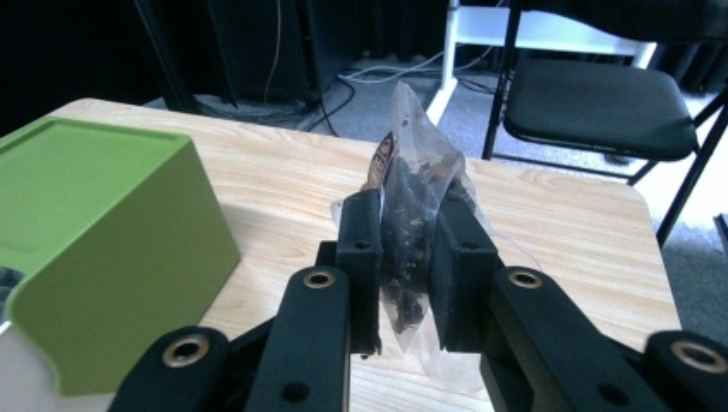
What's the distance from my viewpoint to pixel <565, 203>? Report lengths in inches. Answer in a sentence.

Pixel <565, 203> is at a depth of 14.4 in.

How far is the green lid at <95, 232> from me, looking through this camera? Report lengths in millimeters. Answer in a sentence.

The camera sees the green lid at <95, 232> at a depth of 191 mm.

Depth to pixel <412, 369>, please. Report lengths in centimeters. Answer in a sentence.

Pixel <412, 369> has a depth from the camera of 25.4 cm.

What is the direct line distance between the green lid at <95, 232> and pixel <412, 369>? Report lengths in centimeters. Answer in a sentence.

In the real scene, the green lid at <95, 232> and pixel <412, 369> are separated by 20.9 cm, point to point.

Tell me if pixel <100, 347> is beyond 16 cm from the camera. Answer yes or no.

yes

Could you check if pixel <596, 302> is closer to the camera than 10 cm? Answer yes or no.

no

